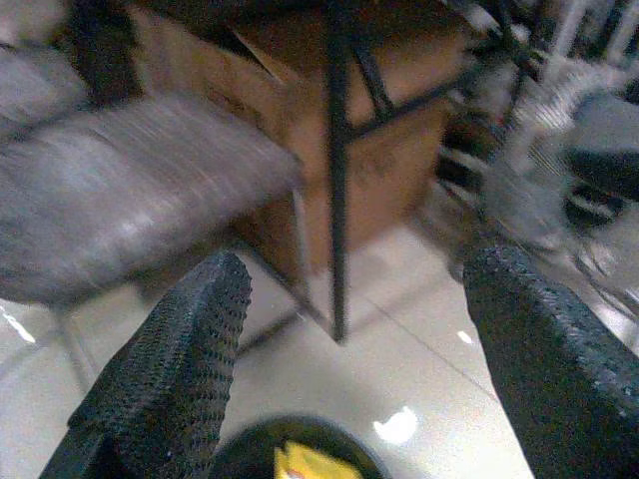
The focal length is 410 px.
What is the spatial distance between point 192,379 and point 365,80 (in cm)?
61.1

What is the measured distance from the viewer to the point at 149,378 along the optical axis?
0.061 m

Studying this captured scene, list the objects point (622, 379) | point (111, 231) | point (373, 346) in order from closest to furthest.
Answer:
point (622, 379) → point (111, 231) → point (373, 346)

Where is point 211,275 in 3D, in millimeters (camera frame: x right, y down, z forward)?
(-23, 8, 83)

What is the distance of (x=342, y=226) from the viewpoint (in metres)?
0.688

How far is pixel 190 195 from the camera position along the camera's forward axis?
0.562 meters

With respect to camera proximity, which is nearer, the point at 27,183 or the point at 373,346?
the point at 27,183

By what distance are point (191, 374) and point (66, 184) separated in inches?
24.87

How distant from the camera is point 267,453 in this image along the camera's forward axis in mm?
561

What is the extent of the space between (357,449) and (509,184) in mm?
626

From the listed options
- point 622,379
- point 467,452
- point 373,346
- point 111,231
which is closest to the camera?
point 622,379

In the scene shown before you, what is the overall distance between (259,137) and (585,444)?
665mm

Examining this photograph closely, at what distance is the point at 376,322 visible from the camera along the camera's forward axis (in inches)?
36.82

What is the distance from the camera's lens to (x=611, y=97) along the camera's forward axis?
0.698 metres

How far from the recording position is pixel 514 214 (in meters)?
0.885

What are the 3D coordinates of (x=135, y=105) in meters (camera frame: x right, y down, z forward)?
(-0.362, -0.253, 0.781)

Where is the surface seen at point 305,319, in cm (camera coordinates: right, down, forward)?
(-4.4, 18.8, 93.4)

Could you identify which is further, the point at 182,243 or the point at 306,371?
the point at 306,371

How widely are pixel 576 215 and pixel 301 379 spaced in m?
0.628

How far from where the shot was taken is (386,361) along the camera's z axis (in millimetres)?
868

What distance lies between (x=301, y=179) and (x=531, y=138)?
0.458 metres

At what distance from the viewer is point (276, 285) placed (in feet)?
3.300

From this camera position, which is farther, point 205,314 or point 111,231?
point 111,231
